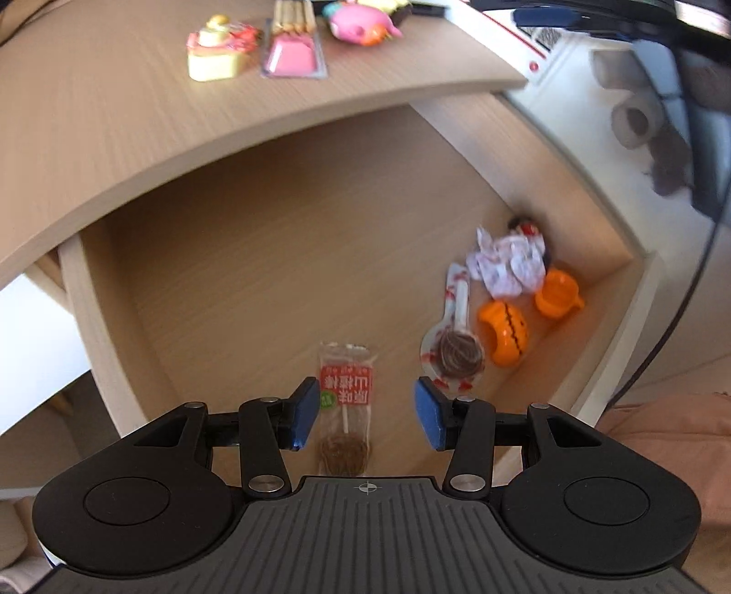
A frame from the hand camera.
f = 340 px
how far is the open wooden drawer seen at (256,256) from the surface at (636,462) in real life
Give it in millimetres.

roughly 264 mm

What's the depth of the surface at (500,140) in this frame in millimetres?

roughly 328 mm

Point to the crumpled white wrapper, then give the depth in millimetres.

(507,265), 311 mm

Does the photo show an orange cup? Yes or no?

yes

Do you see a wrapped brown lollipop anywhere? Yes or no?

yes

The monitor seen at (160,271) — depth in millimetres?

no monitor in this image

